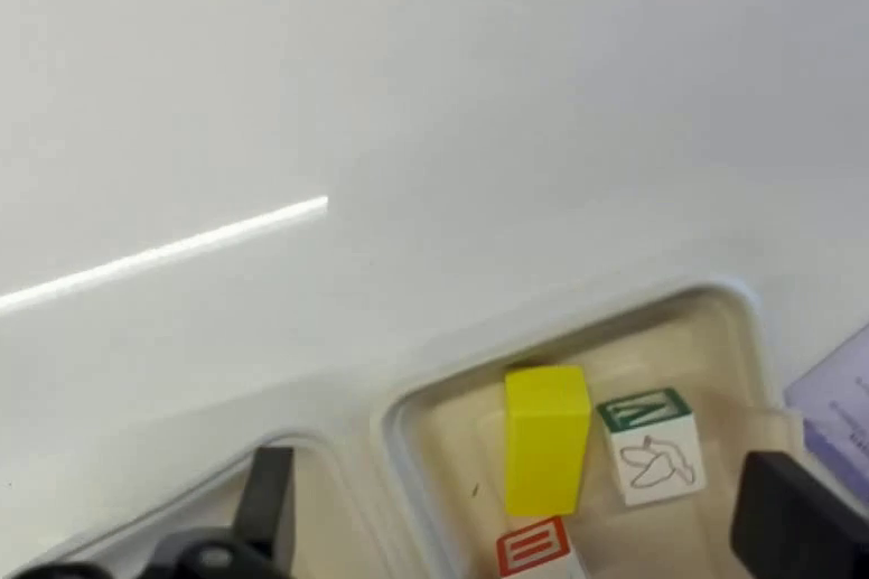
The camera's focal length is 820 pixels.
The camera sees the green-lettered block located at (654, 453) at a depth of thirty centimetres.
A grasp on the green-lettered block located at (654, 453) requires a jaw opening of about three centimetres.
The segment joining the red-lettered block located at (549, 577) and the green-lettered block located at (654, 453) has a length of seven centimetres.
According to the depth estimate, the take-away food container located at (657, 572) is thirty-six centimetres from the camera.
